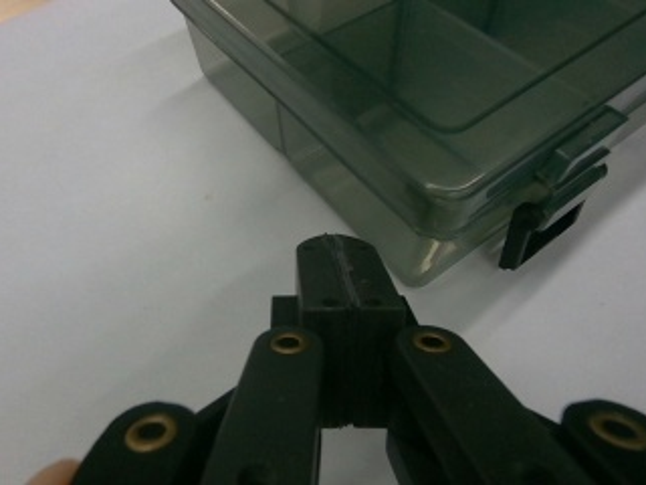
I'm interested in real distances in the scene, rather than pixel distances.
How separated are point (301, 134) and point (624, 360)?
0.337 feet

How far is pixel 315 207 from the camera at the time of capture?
0.142 meters

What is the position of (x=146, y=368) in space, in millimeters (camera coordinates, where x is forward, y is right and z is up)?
(114, -47, -34)

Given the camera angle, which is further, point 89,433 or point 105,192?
point 105,192

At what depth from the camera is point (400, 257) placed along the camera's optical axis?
0.119 meters

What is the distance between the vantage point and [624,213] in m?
0.139

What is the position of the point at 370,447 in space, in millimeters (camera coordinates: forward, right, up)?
(98, 10, -46)

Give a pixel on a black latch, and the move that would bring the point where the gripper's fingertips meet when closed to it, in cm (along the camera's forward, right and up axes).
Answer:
(540,229), offset (-0.3, 5.0, 1.0)

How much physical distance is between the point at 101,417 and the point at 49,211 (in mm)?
75

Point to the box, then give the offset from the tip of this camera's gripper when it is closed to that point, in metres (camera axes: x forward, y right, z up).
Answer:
(433, 112), offset (-0.013, 0.021, 0.036)

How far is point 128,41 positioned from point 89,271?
0.395 ft

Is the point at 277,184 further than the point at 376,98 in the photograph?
Yes

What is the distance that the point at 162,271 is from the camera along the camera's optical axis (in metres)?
0.129

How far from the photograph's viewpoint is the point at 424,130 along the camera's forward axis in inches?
3.82

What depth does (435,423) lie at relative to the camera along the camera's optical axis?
5.8 cm

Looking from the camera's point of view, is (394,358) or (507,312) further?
(507,312)

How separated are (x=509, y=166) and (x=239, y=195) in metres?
0.085

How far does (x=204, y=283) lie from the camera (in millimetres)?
127

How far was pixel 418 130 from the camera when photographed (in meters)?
0.097
